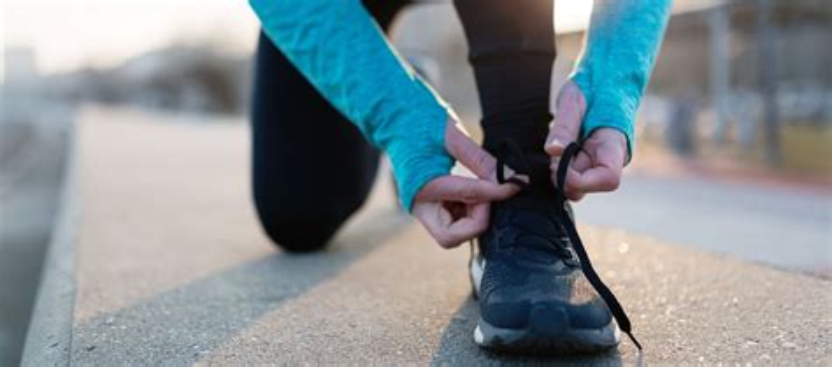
- The shoe sole is how far from the camera, in centimetres? Use a full sentence.
- The camera sees the shoe sole at a depth of 91 cm.
- How far is the black sneaker from where the picture was taken, in centimetres? Use a full sentence.
- Relative to the camera, the black sneaker sits at a depth of 97 cm.
- Find out if the spot at pixel (613,32) is farther than 60 cm from the camera
- Yes.
- How far does the spot at pixel (595,113) lie from the point of view of this shot, in centimetres? Use a full sentence.
- Seen from the camera, the spot at pixel (595,113) lies at a depth of 101 cm.
